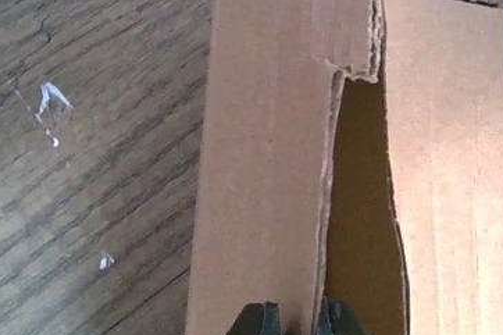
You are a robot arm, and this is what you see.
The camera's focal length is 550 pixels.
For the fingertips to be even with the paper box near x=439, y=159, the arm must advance 2.2 inches.
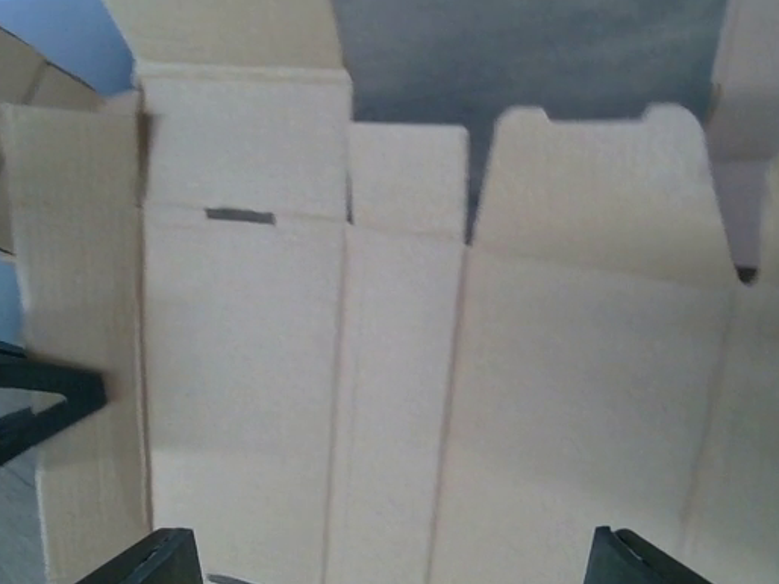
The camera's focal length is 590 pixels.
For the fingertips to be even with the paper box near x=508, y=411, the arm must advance 4.5 inches.
